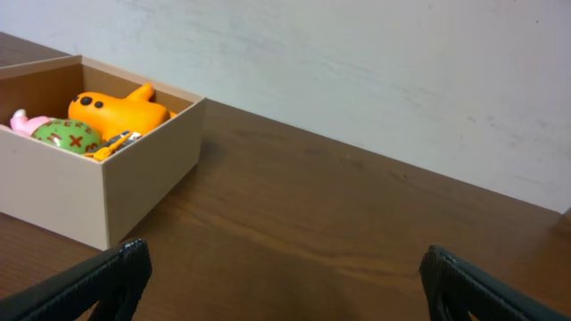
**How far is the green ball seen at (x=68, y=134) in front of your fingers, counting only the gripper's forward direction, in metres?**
0.186 metres

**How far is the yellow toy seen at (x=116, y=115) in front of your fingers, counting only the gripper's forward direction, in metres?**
0.252 metres

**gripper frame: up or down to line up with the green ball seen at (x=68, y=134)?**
down

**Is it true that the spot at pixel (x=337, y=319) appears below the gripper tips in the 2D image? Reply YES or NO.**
YES

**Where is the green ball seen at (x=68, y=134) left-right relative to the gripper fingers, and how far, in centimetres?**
left by 20.7 centimetres

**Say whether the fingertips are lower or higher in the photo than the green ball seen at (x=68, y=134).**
lower

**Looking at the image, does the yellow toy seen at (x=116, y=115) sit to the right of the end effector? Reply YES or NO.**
NO

